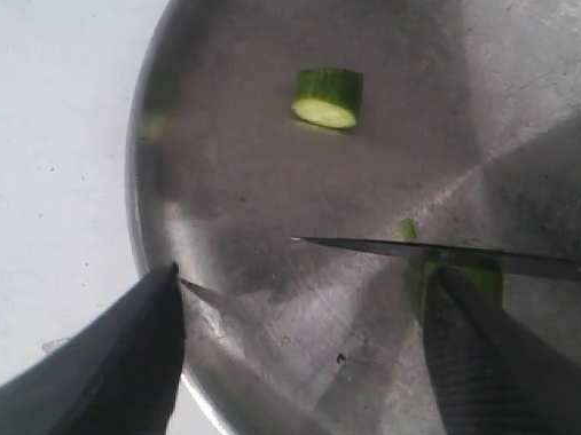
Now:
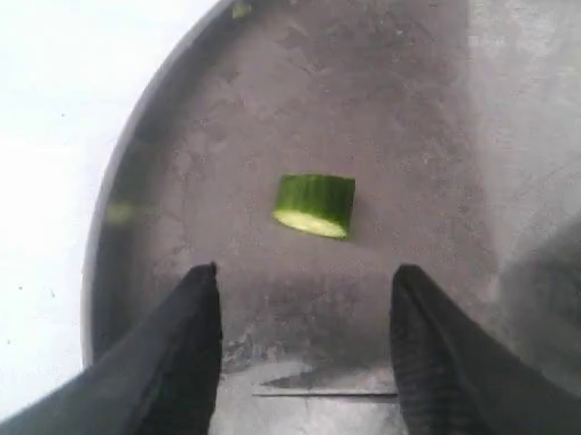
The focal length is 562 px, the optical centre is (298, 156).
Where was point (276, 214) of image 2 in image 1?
[295, 104]
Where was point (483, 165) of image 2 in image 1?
[472, 73]
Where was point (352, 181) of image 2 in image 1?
[362, 76]
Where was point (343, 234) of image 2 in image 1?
[353, 123]
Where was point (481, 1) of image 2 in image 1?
out of view
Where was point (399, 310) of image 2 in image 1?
on the gripper
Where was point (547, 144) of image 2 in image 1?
[528, 58]
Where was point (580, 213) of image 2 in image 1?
[552, 118]
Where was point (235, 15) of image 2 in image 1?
out of view
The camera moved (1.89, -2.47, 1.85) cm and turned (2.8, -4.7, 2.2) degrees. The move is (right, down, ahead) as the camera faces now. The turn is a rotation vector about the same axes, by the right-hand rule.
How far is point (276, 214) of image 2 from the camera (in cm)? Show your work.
In image 1: (295, 104)
Lens distortion: small
Corrected for the turn = (295, 104) rotated by (-2.8, 4.7, -2.2) degrees = (340, 131)
Shift in y = 131 - 214 = -83 px
Pixels from centre = 131 - 156 = -25 px
Depth = (focal length * move down - pixels from centre * move ahead) / shift = (562 * (-2.47) - (-25) * 1.85) / (-83) = (-1388.14 - (-46.25)) / (-83) = -1341.89 / (-83) = 16.2 cm
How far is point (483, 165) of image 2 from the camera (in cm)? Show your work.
In image 1: (472, 73)
Lens distortion: small
Corrected for the turn = (472, 73) rotated by (-2.8, 4.7, -2.2) degrees = (520, 91)
Shift in y = 91 - 165 = -74 px
Pixels from centre = 91 - 156 = -65 px
Depth = (focal length * move down - pixels from centre * move ahead) / shift = (562 * (-2.47) - (-65) * 1.85) / (-74) = (-1388.14 - (-120.25)) / (-74) = -1267.89 / (-74) = 17.1 cm
